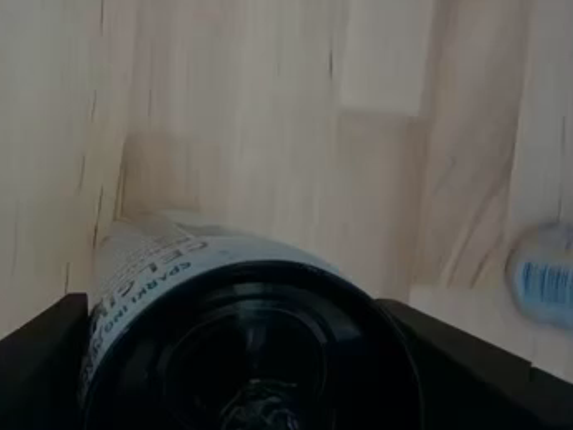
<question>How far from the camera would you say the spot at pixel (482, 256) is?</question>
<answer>28.1 cm</answer>
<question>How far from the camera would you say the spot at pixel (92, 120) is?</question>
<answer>21.4 cm</answer>
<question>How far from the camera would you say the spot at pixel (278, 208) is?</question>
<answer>24.4 cm</answer>
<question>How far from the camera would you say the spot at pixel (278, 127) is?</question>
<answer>24.1 cm</answer>
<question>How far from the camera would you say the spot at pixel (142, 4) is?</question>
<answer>21.7 cm</answer>
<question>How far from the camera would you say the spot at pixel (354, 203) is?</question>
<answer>25.6 cm</answer>
